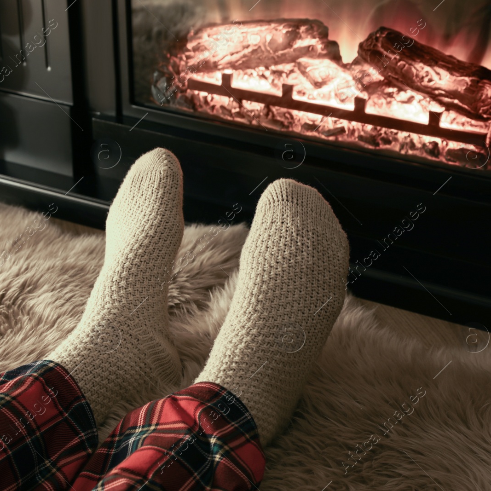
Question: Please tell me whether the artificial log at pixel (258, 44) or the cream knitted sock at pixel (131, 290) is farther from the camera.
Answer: the artificial log

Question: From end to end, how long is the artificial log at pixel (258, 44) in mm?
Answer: 182 mm

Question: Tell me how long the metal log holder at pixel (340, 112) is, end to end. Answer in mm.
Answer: 353 mm

